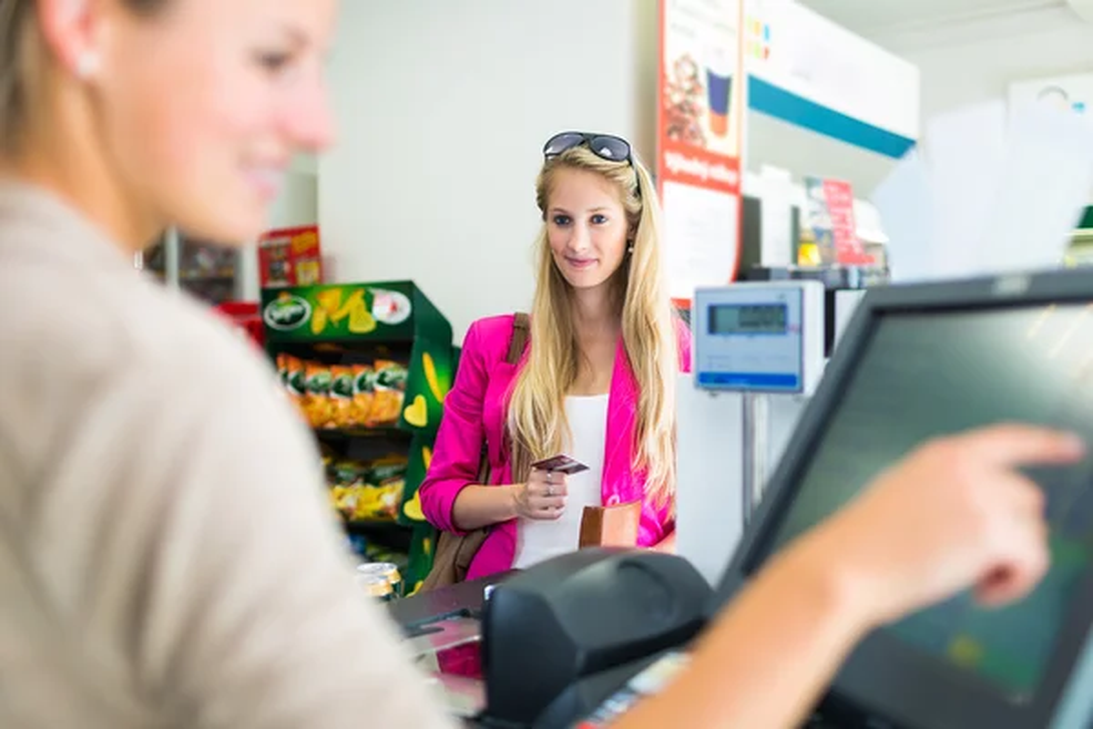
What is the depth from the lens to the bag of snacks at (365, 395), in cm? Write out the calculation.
Opposite edges: (365, 365), (361, 425)
Real span parallel to the image plane ≈ 28.2 cm
Apparent span = sqrt((365 - 361)^2 + (425 - 365)^2) = 60 px
Focal length ≈ 1030 px
Distance from the camera = focal length * real span / apparent span = 1030 * 28.2 / 60 = 484.1 cm
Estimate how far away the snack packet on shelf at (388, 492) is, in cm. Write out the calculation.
Opposite edges: (392, 454), (380, 520)
Real span parallel to the image plane ≈ 31.0 cm
Apparent span = sqrt((392 - 380)^2 + (520 - 454)^2) = 67 px
Distance from the camera = focal length * real span / apparent span = 1030 * 31.0 / 67 = 476.6 cm
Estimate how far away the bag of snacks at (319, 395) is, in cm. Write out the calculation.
Opposite edges: (318, 362), (315, 428)
Real span parallel to the image plane ≈ 31.7 cm
Apparent span = sqrt((318 - 315)^2 + (428 - 362)^2) = 66 px
Distance from the camera = focal length * real span / apparent span = 1030 * 31.7 / 66 = 494.7 cm
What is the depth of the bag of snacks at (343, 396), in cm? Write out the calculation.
Opposite edges: (341, 365), (341, 427)
Real span parallel to the image plane ≈ 29.6 cm
Apparent span = 427 - 365 = 62 px
Distance from the camera = focal length * real span / apparent span = 1030 * 29.6 / 62 = 491.7 cm
